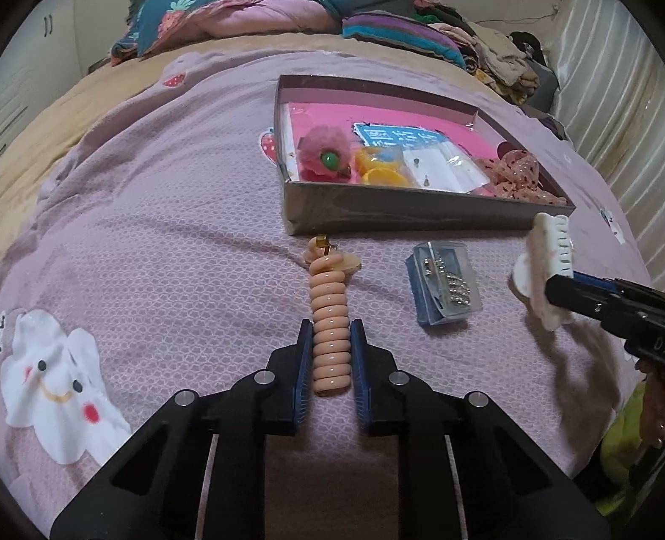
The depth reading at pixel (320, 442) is 0.096 meters.
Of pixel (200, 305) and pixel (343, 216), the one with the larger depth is pixel (343, 216).
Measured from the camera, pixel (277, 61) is 0.360 meters away.
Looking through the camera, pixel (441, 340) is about 0.130 meters away.
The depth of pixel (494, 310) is 0.144 meters.
